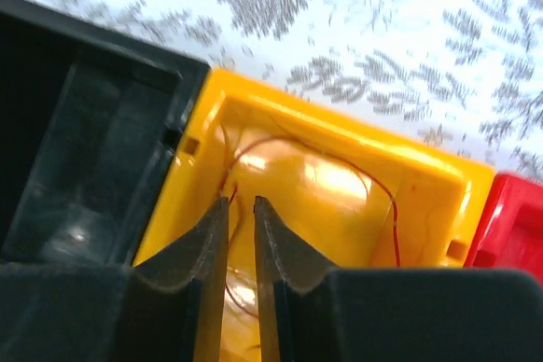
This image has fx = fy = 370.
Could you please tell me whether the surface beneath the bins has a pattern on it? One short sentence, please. Yes, the surface has a grey pattern on a white background.
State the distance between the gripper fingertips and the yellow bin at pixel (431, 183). 7.9 centimeters away.
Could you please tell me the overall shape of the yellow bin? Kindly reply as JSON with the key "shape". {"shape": "rectangular"}
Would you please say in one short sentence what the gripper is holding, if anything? The gripper does not appear to be holding anything, as there is a gap between its fingers.
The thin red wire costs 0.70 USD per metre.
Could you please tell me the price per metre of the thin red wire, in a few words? 0.70 USD per metre
